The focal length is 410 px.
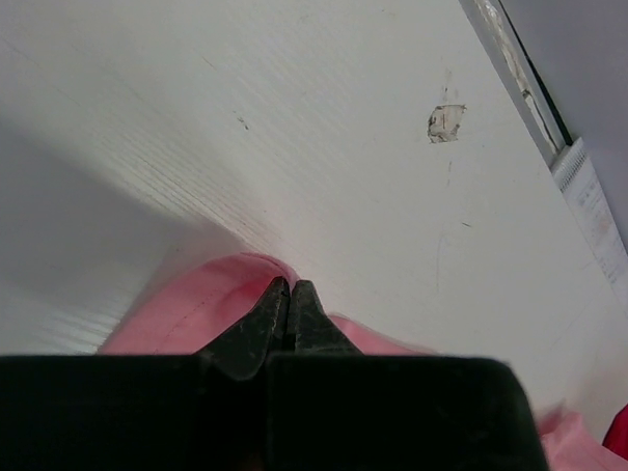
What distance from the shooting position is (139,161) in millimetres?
148

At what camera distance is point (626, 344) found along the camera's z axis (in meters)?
0.499

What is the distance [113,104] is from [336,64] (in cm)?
9.7

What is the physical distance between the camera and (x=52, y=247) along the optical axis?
13.8cm

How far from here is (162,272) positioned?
16.1 cm

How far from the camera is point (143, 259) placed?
15.6cm

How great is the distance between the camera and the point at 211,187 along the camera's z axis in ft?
0.541

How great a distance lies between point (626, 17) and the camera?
0.236 metres

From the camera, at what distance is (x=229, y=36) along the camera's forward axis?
156mm

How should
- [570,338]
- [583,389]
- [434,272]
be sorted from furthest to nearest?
1. [583,389]
2. [570,338]
3. [434,272]

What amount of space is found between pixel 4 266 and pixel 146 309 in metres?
0.050

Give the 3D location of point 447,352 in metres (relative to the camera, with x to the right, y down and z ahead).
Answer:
(0.094, 0.082, 0.285)

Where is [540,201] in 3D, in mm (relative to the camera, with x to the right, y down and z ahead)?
(172, -26, 310)

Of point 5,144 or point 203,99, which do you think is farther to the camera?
point 203,99

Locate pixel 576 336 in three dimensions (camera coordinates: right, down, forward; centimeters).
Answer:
(26.4, 10.2, 40.7)

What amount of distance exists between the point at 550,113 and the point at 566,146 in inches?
1.52

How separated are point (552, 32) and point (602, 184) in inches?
7.28

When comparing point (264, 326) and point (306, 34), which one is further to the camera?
point (306, 34)

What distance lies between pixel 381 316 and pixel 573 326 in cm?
27.2

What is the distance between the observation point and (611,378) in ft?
1.628

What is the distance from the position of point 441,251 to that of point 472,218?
0.034 meters

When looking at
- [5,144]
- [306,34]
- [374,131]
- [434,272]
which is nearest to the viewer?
[5,144]
